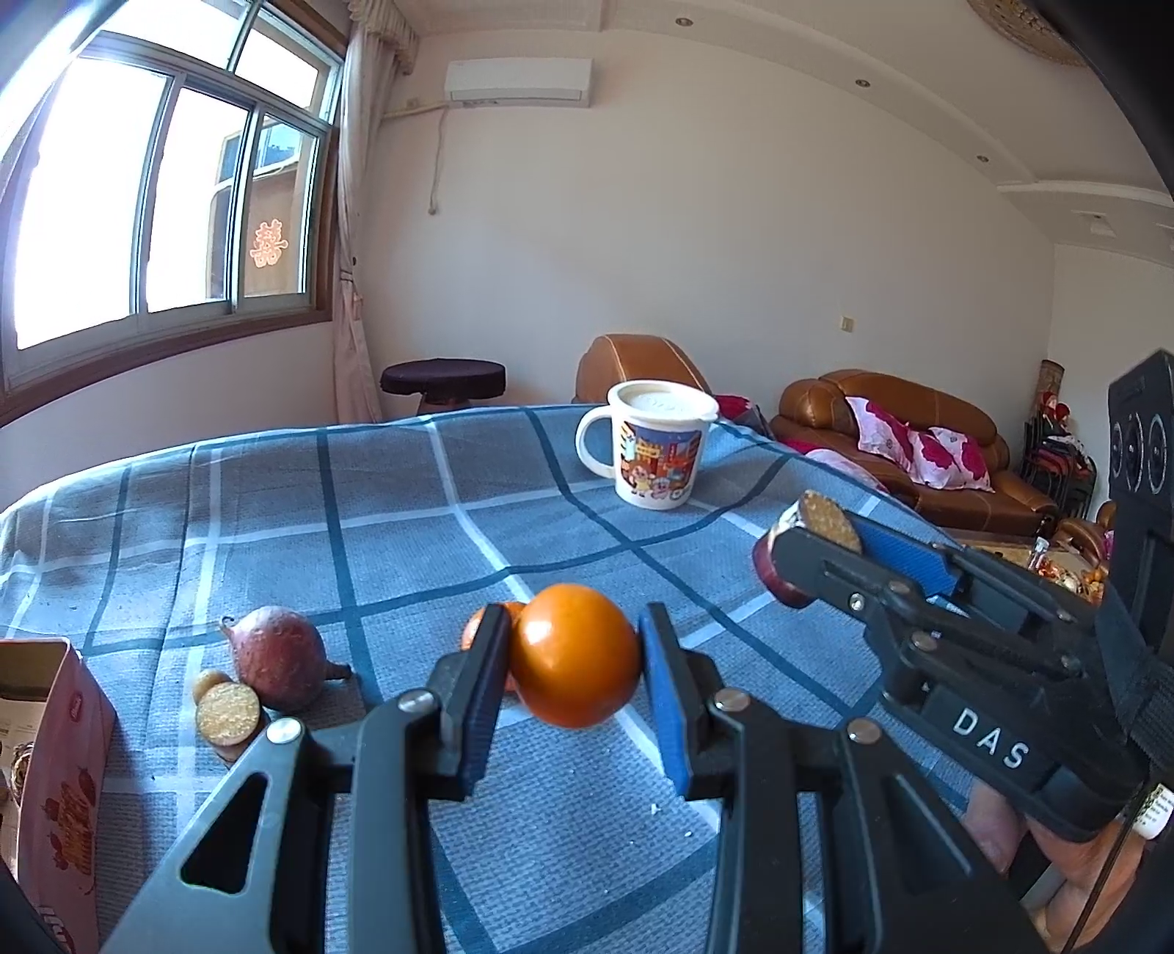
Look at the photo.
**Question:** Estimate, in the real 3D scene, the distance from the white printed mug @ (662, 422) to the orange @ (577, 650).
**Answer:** Best guess: 0.280 m.

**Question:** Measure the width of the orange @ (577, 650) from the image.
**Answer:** My estimate is 0.033 m.

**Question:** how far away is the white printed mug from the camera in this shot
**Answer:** Roughly 0.354 m from the viewpoint.

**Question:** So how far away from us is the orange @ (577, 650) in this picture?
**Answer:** Roughly 0.101 m from the viewpoint.

